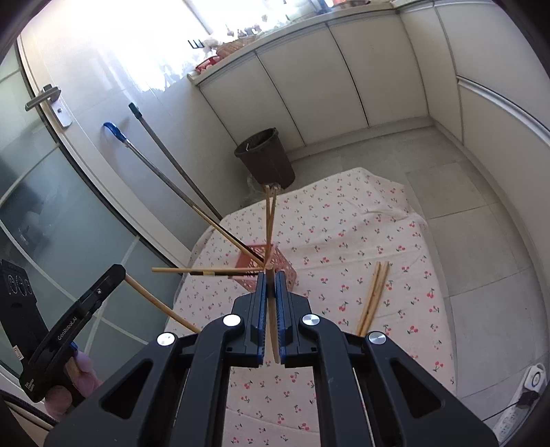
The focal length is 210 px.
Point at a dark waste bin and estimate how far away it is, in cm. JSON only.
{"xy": [265, 158], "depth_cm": 100.8}
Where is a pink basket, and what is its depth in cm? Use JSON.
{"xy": [243, 258], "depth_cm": 38.8}
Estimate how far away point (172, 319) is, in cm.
49.2
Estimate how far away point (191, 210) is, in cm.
85.1
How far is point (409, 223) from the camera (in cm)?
35.9
